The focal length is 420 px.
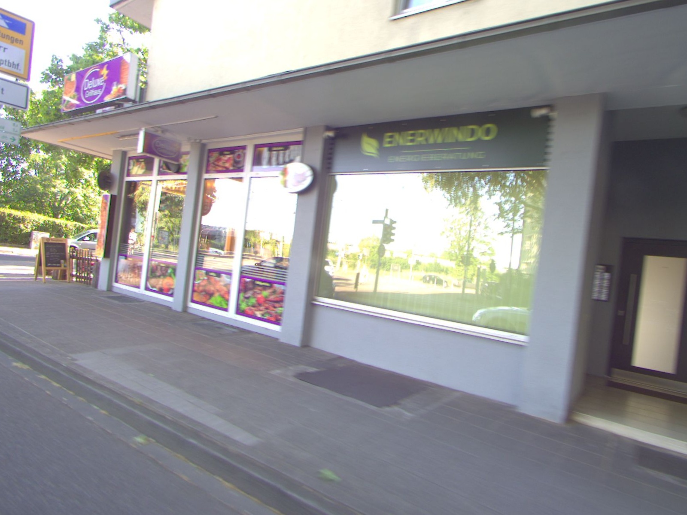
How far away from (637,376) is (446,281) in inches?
125

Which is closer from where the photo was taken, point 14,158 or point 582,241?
point 582,241

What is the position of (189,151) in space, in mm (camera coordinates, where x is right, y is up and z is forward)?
(-2958, 1963, 8358)

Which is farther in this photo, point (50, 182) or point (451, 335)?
point (50, 182)

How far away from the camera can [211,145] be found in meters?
8.06

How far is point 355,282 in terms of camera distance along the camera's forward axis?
261 inches

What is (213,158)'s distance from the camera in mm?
8033

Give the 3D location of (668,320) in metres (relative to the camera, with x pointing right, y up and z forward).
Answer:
(4.63, -0.86, 5.85)

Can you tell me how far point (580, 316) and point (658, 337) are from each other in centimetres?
285

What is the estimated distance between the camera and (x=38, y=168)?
27888 mm

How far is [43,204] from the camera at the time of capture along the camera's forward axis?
28.2m

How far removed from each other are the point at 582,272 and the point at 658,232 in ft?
9.36

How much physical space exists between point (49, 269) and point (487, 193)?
36.0 ft

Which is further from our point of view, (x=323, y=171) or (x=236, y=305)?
(x=236, y=305)

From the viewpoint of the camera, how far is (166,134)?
790 centimetres

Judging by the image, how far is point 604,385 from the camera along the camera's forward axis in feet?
18.8

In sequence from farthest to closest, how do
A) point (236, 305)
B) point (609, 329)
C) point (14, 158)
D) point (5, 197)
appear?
point (5, 197) → point (14, 158) → point (236, 305) → point (609, 329)

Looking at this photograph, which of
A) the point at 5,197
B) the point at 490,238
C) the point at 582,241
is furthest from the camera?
the point at 5,197

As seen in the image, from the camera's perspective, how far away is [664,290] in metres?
5.91

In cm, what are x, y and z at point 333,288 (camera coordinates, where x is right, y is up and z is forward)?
(-16, -47, 669)

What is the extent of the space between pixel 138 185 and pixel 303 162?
571 cm

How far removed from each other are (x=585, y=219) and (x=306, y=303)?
3.74 m

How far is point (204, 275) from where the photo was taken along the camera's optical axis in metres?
7.94
